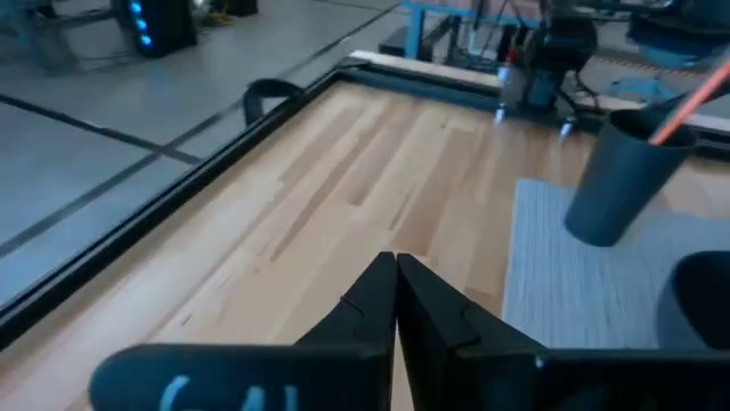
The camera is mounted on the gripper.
What's the distance to the dark cup at 622,182 from the camera position (centimeters)?
About 34.8 centimetres.
Is the point at 193,101 or is the point at 88,315 the farther one from the camera?
The point at 193,101.
Is the point at 572,340 more remote from the camera than the point at 686,167? (Y/N)
N.
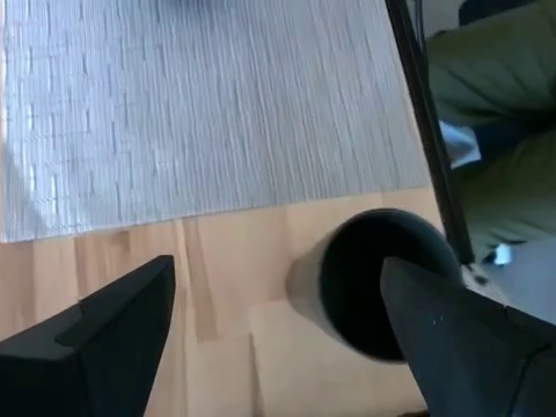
What's the distance to the point at 400,22 from the camera position (centimeters)?
About 39.0 centimetres.
Is the point at 551,249 or is the point at 48,285 the farther one from the camera?
The point at 551,249.
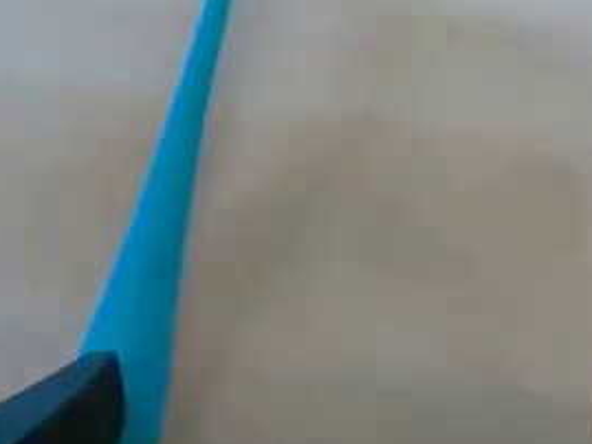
What's the distance to the blue utensil at 166,205 from the camera position (centimeters)?
About 11.8 centimetres.
Is the point at 282,436 or is the point at 577,82 the farther one from the camera?
The point at 577,82.
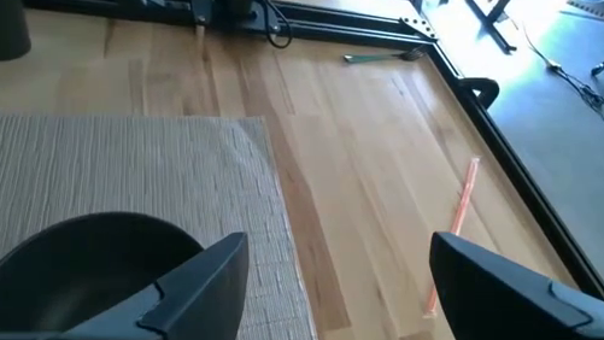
What's the distance to the point at 320,210 from the camera position (centimeters)?
About 43.9 centimetres.
Is the orange stick at 468,192 or is the dark fork at 380,54 the farther one from the camera?
The dark fork.
